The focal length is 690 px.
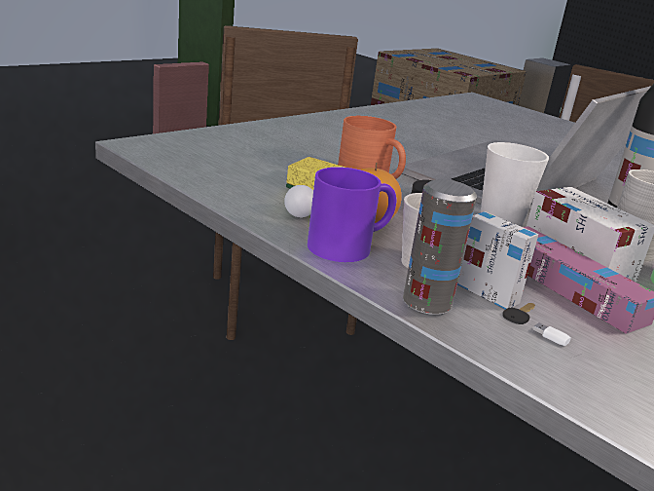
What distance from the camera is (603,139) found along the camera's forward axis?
3.428 ft

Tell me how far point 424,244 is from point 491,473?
1183mm

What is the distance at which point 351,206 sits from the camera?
0.771 m

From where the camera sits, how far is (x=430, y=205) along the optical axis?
0.666 meters

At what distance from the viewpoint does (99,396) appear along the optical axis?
1.764 metres

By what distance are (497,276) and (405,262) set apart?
4.55 inches

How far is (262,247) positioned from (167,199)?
207 millimetres

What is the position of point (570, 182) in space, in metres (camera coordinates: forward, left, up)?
(1.102, -0.393, 0.101)

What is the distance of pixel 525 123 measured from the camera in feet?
5.063

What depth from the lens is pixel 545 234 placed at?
0.875 m

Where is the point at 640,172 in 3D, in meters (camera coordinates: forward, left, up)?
(0.923, -0.423, 0.098)

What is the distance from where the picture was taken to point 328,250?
0.797 meters

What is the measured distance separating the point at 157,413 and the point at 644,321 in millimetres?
1305

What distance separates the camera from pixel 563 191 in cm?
89.1

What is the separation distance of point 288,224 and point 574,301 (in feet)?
1.175

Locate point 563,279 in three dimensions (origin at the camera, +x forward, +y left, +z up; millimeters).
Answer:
(782, -271, -38)

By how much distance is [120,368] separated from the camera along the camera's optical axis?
6.163ft

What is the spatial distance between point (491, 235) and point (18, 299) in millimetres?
1807
